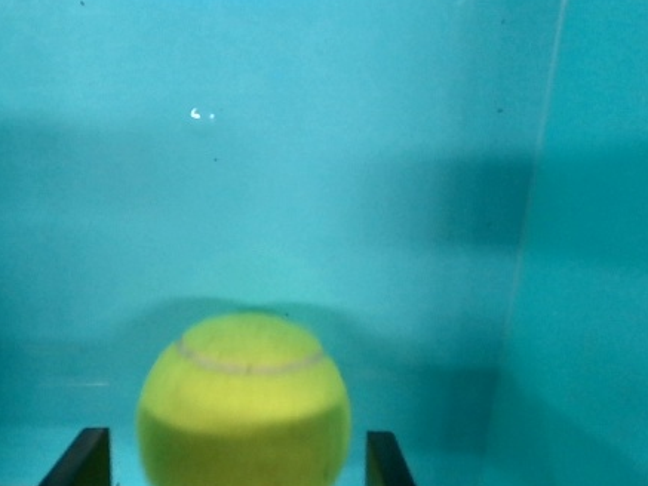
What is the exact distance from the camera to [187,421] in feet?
0.560

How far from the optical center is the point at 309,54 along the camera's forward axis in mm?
177

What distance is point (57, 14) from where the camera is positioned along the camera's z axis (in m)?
0.168

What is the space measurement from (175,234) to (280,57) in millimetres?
68

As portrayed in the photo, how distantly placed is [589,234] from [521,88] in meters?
0.053

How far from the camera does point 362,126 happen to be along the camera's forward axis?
185 mm

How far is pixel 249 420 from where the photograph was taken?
174 mm

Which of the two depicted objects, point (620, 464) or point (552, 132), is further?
point (552, 132)

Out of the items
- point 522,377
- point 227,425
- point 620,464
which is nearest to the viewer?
point 620,464

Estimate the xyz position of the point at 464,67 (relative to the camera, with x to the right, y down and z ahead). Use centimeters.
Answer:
(4.3, -5.4, 18.1)

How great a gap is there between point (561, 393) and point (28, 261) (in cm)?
17.5

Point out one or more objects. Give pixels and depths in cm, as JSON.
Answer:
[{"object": "ball", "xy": [242, 427], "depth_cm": 17.2}]

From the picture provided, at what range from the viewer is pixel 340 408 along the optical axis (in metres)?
0.196

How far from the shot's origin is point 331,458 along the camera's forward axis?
0.191 m

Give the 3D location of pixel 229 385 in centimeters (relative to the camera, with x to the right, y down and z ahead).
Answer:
(-3.0, 4.5, 17.8)

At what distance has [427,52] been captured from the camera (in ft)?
0.587

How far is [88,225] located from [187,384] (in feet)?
0.207

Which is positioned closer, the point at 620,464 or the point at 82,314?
the point at 620,464
